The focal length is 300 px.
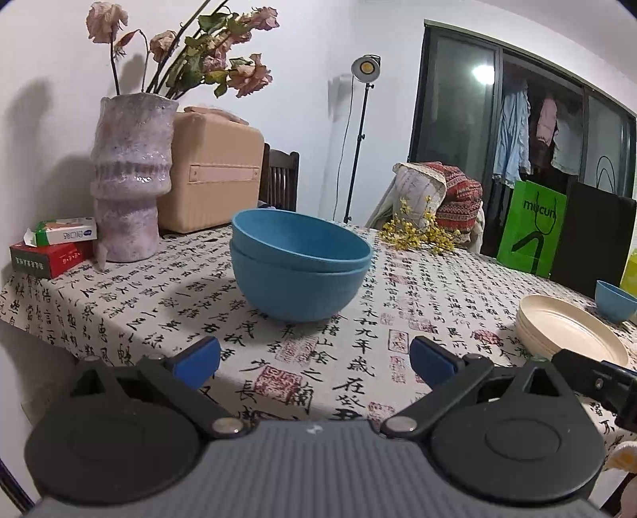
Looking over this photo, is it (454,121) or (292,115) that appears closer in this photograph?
(292,115)

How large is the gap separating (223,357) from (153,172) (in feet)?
0.968

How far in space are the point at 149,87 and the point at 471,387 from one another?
1.543 feet

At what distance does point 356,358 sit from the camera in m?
0.271

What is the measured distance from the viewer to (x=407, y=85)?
1938 mm

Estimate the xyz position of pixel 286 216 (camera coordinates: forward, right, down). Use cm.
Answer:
(38.3, -3.9, -6.3)

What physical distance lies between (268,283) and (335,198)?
1.982m

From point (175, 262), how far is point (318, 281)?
273mm

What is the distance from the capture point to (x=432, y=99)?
2.029m

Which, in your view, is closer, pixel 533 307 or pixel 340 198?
pixel 533 307

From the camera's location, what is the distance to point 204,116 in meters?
0.490

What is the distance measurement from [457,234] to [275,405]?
53.30 inches

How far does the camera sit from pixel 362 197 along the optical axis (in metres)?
2.139

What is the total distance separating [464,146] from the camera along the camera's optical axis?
82.15 inches

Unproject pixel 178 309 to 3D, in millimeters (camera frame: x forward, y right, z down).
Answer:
(299, -151, 49)

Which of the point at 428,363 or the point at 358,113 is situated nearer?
the point at 428,363

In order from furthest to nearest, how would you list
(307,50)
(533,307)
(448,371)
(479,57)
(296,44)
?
(479,57), (307,50), (296,44), (533,307), (448,371)

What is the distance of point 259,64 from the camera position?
42.6cm

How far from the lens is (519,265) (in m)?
0.787

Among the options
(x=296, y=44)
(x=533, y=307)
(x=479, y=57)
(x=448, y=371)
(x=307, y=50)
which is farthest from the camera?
(x=479, y=57)

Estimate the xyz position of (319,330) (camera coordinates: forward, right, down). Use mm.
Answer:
(311, 3, 70)

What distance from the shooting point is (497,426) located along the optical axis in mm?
53

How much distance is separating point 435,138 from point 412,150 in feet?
0.744
